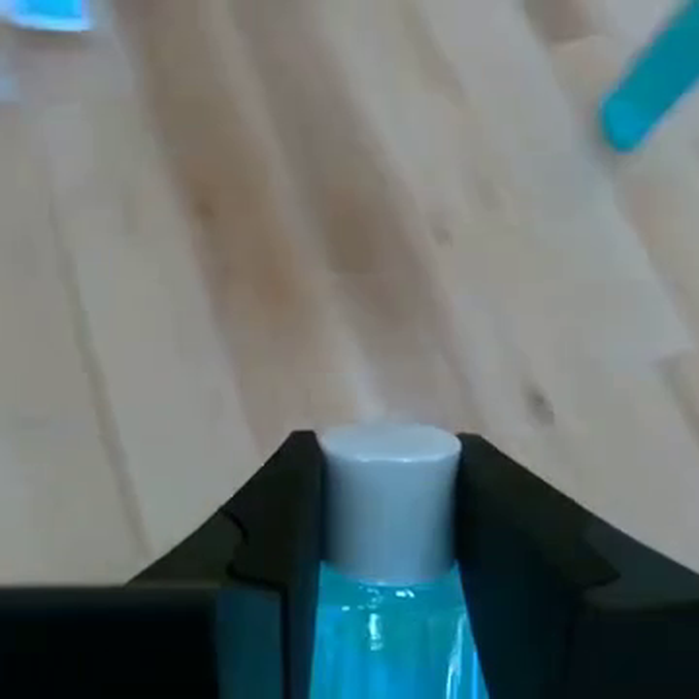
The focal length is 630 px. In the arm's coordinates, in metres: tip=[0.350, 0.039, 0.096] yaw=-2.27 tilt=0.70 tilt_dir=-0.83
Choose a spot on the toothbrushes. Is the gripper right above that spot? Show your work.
Toothbrushes: at (676, 70)
Going straight down, the gripper lands at: (387, 458)
Error right in the picture: about 0.129 m
Error up in the picture: about 0.158 m
Picture right, in the arm's axes = (cos(yaw), sin(yaw)) = (cos(-2.27), sin(-2.27)) = (-0.644, -0.765)
Picture up, in the arm's axes = (-sin(yaw), cos(yaw)) = (0.765, -0.644)
Move = error right * picture right + error up * picture up = 0.129 * (-0.644, -0.765) + 0.158 * (0.765, -0.644) = (0.038, -0.200) m
Target = tip + move = (0.350, 0.039) + (0.038, -0.200) = (0.388, -0.161) m
Distance to move = sqrt(0.038^2 + (-0.200)^2) = 0.204 m
Lined up (within 0.02 m)? 0.204 >= 0.02, so no
